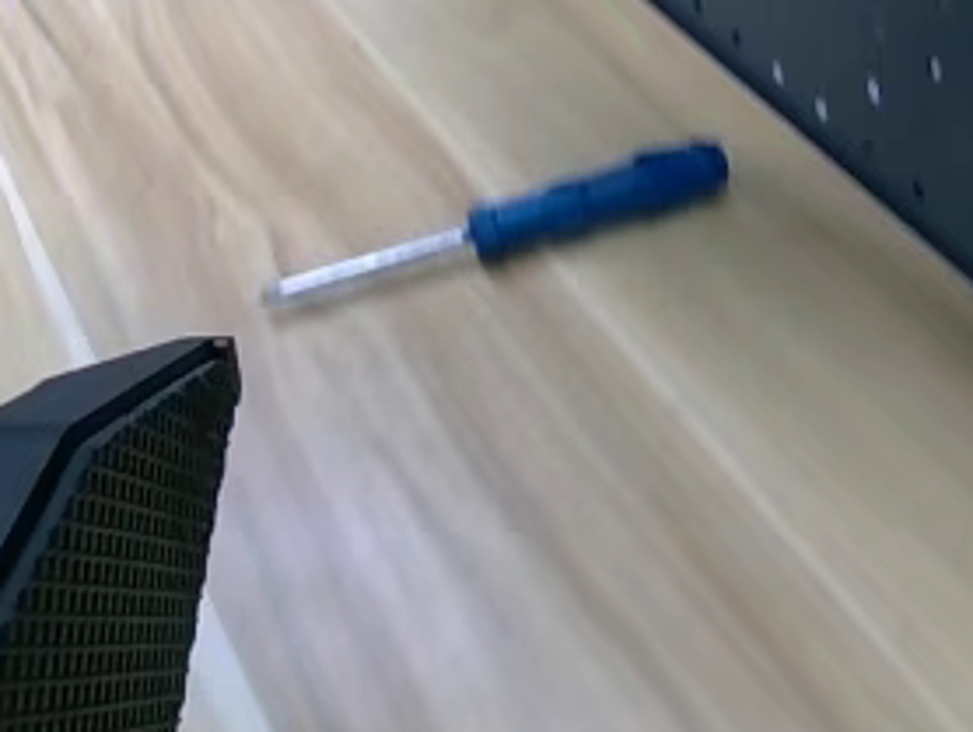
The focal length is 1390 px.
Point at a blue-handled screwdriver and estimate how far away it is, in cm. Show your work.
Location: (666, 180)
Edges: (270, 305), (727, 159)
Apparent size = √((727 - 270)² + (305 - 159)²) = 480 px
Physical size ≈ 15.4 cm
Distance from the camera = focal length · physical size / apparent size = 1390 · 15.4 / 480 = 44.6 cm
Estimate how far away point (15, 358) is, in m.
0.44
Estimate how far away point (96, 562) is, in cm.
7.6
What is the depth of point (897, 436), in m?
0.39
